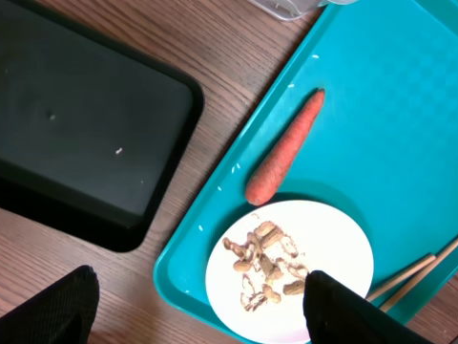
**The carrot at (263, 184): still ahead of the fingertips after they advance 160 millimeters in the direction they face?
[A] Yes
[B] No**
[A] Yes

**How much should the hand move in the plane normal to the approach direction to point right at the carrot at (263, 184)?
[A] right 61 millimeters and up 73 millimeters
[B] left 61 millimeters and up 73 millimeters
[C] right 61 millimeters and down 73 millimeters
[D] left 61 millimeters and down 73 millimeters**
[C] right 61 millimeters and down 73 millimeters

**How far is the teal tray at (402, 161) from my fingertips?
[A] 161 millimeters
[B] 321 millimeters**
[B] 321 millimeters

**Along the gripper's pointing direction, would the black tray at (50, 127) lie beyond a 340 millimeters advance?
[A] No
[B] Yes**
[A] No

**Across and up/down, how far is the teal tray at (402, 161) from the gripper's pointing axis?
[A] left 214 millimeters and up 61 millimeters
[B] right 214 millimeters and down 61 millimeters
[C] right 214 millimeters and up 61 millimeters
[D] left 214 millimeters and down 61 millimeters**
[B] right 214 millimeters and down 61 millimeters

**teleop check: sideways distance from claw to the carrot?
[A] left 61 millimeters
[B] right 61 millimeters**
[B] right 61 millimeters

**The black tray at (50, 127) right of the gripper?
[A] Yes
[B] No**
[B] No

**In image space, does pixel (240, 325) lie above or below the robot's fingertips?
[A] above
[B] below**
[B] below

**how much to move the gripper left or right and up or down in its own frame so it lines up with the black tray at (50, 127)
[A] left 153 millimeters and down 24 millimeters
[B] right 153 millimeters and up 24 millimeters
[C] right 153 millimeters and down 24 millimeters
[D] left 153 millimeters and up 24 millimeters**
[A] left 153 millimeters and down 24 millimeters

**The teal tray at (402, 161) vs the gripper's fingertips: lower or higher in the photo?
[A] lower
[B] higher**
[B] higher

